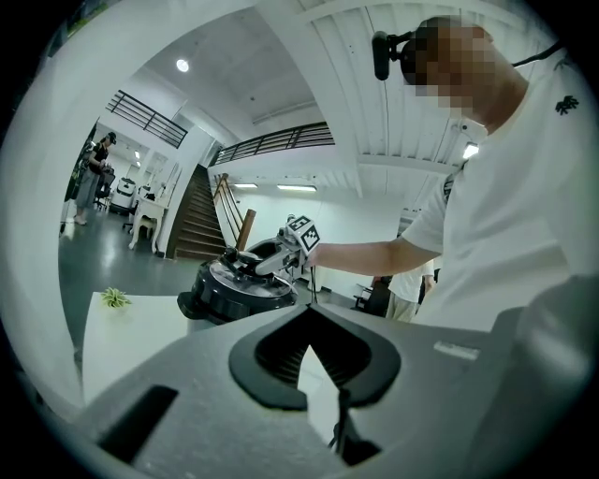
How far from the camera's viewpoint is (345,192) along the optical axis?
3.45 m

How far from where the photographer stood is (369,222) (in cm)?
306.9

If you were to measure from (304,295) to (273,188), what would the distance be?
351.8cm

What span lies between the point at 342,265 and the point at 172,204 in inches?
99.51

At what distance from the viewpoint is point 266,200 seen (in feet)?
14.92

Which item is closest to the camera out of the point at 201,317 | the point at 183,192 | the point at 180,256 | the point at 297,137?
the point at 201,317

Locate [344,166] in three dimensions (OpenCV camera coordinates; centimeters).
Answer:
(74.8, -126.2, 230.7)

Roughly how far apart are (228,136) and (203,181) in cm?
300.8

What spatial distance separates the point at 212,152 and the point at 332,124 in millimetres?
6277

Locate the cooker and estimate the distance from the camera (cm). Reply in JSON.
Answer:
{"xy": [234, 294], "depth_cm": 22.5}

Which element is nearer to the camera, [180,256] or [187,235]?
[180,256]

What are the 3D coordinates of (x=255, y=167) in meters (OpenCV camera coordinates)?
(-1.312, -1.965, 3.626)

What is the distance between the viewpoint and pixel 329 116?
137.3 cm

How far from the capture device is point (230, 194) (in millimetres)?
3682

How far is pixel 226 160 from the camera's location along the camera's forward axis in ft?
14.78

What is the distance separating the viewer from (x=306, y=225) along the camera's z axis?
0.35 metres

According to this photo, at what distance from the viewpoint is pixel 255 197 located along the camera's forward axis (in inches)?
189.14

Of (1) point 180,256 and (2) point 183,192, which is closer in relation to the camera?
(2) point 183,192
